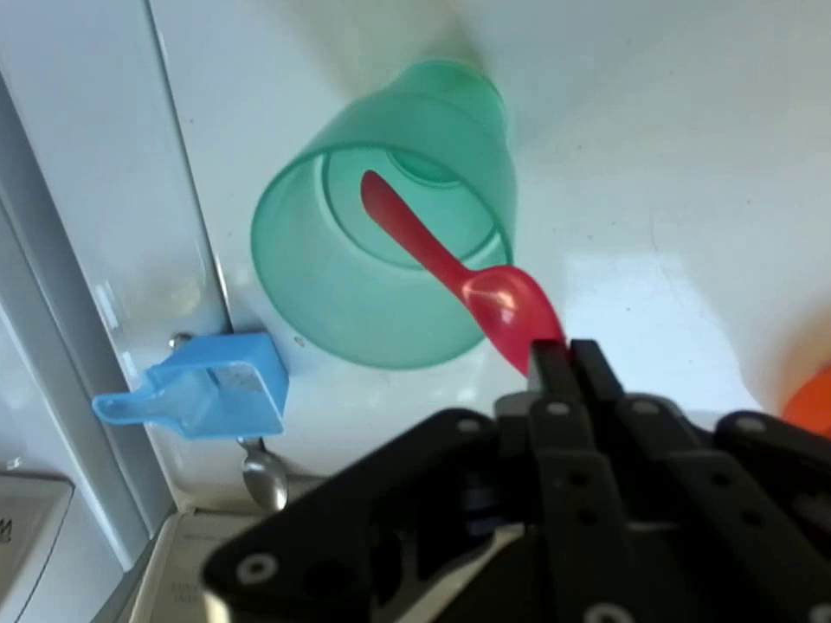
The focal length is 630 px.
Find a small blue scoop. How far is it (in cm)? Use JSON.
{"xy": [235, 390], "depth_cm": 45.1}
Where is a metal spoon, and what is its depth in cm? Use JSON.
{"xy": [266, 476], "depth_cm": 49.5}
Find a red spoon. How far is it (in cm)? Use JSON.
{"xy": [506, 309], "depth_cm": 18.6}
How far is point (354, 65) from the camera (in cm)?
31.2
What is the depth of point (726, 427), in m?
0.12
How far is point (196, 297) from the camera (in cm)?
41.1
